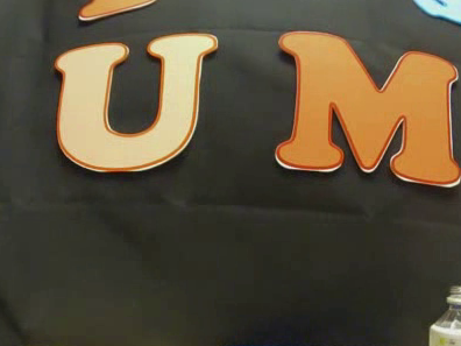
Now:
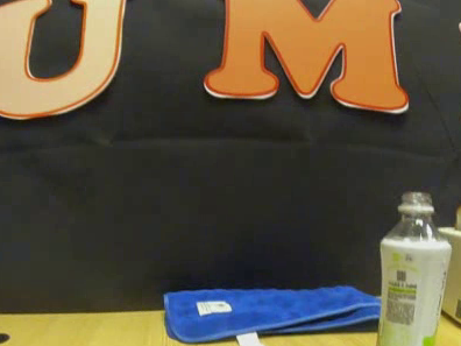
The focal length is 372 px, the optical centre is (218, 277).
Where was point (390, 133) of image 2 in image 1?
[442, 205]
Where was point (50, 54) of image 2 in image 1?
[129, 108]
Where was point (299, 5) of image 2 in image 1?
[365, 74]
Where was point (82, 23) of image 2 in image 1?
[160, 80]
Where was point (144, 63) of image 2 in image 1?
[220, 128]
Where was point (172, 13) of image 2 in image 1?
[245, 75]
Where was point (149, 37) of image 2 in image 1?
[224, 100]
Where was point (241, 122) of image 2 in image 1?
[308, 192]
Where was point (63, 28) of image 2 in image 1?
[141, 82]
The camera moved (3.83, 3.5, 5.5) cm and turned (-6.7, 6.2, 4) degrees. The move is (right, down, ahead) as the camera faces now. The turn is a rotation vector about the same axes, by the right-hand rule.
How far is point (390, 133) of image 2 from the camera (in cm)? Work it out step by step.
Same point in image 1: (442, 205)
Lens distortion: too large to triangulate
Depth ≈ 53.8 cm
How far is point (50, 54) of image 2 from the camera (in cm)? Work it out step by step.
Same point in image 1: (129, 108)
Lens distortion: too large to triangulate
Depth ≈ 48.4 cm
